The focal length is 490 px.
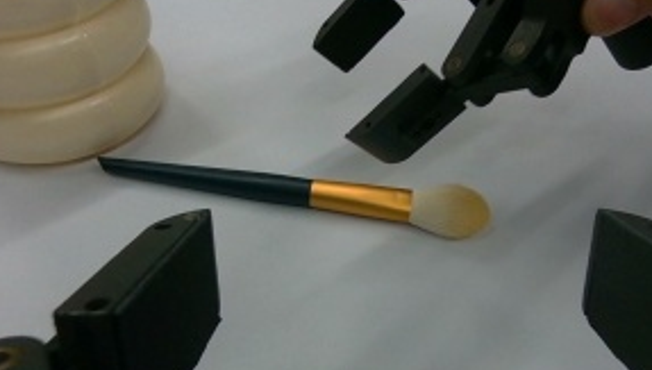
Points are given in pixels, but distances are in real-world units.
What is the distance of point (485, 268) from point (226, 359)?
11.2 centimetres

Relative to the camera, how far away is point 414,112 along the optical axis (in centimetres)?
17.3

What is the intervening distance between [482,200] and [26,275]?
19.0cm

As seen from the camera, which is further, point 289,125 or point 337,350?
point 289,125

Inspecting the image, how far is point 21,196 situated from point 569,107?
301 mm

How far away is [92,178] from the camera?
241 millimetres

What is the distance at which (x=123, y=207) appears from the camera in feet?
0.746

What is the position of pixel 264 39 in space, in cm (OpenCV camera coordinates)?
(-4.1, -9.8, 34.0)

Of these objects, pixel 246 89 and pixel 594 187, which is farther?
pixel 246 89

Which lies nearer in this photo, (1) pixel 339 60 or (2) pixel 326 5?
(1) pixel 339 60

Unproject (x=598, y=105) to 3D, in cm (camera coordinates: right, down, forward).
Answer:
(17.3, -5.1, 30.1)

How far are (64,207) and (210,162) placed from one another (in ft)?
0.219

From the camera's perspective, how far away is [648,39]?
21.3 centimetres

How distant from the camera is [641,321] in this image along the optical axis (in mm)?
80

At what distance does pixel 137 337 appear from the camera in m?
0.071

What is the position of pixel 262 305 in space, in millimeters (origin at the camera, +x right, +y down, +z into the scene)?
(-24, 47, 193)

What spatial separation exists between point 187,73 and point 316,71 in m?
0.078

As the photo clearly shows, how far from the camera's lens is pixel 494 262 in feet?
0.694

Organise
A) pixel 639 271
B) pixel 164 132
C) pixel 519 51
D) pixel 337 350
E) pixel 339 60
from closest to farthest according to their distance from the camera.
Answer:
pixel 639 271 → pixel 519 51 → pixel 337 350 → pixel 339 60 → pixel 164 132

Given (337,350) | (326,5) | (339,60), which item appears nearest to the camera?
(337,350)

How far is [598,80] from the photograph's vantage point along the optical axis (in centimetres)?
32.1

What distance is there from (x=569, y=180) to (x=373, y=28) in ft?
0.421

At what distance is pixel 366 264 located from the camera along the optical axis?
20.9cm
